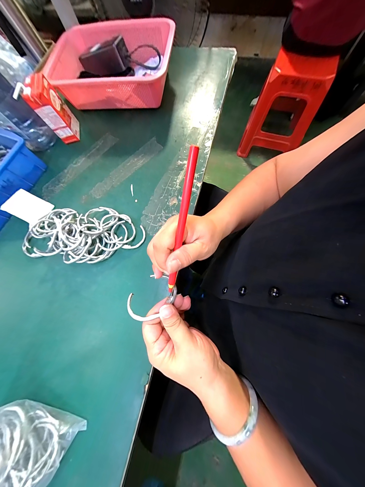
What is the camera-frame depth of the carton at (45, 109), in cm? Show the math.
Edges: (26, 77), (77, 141)
Actual size across the view ≈ 19.0 cm
Size in pixels = √((77 − 26)² + (141 − 77)²) = 82 px
Focal length ≈ 160 px
Depth = focal length × actual size / size in pixels = 160 × 19.0 / 82 = 37.1 cm
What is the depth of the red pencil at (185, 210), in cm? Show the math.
Edges: (195, 145), (170, 292)
Actual size across the view ≈ 16.3 cm
Size in pixels = √((195 − 170)² + (292 − 145)²) = 149 px
Depth = focal length × actual size / size in pixels = 160 × 16.3 / 149 = 17.5 cm
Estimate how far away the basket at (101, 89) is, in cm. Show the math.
Edges: (43, 66), (169, 65)
Actual size across the view ≈ 32.5 cm
Size in pixels = √((169 − 43)² + (66 − 65)²) = 126 px
Depth = focal length × actual size / size in pixels = 160 × 32.5 / 126 = 41.3 cm
